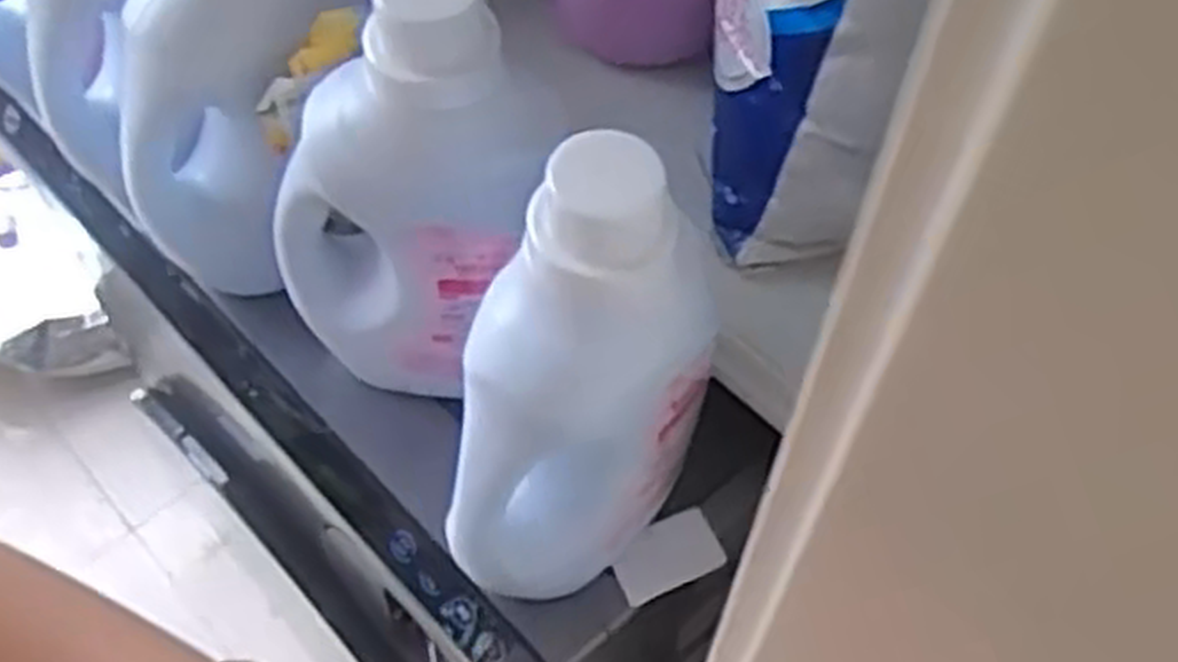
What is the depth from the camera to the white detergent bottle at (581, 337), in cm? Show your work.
Edge pixels: (653, 148), (503, 597)
Real size across the line of sight ≈ 21.8 cm
Apparent size = √((653 - 503)² + (597 - 148)²) = 473 px
Focal length ≈ 1200 px
Distance from the camera = focal length × real size / apparent size = 1200 × 21.8 / 473 = 55.3 cm
